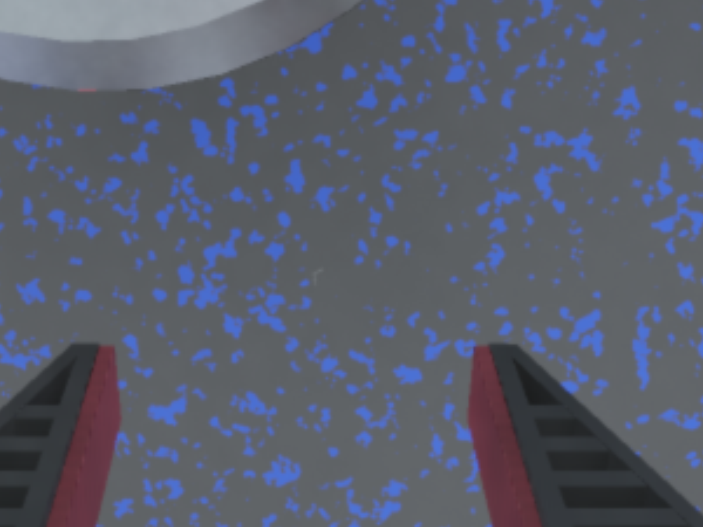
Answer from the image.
How far is the spot at pixel 657,448 from me, looking through this camera (inches)?
8.4 inches

Say the depth of the spot at pixel 151,368. Use inches.
8.1 inches

What distance is the spot at pixel 603,118 from the camera at (inches)?
7.7 inches

Report the depth value at the spot at pixel 190,160. Use inches.
7.7 inches

Estimate how far from the lens the spot at pixel 647,387 is. Use inches.
8.2 inches

Estimate the distance from the camera to the spot at pixel 205,118. Use inches.
7.6 inches

So how far away from us is the spot at pixel 582,249 in this picture (inches)?
7.9 inches

